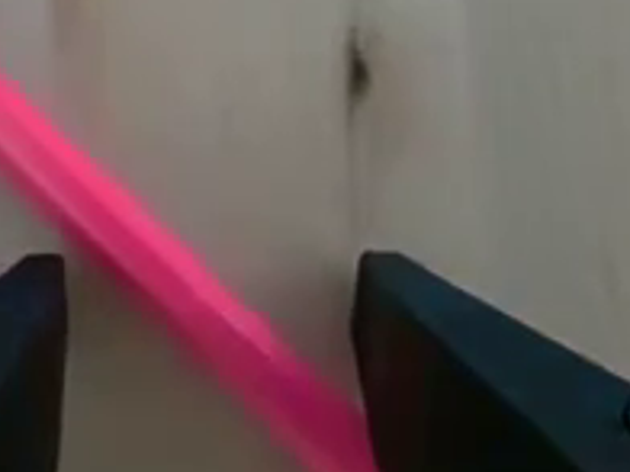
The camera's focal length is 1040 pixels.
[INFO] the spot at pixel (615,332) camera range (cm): 11.6
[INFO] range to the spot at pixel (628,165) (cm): 11.7
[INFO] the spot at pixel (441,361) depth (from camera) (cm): 8.8
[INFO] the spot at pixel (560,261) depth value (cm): 11.5
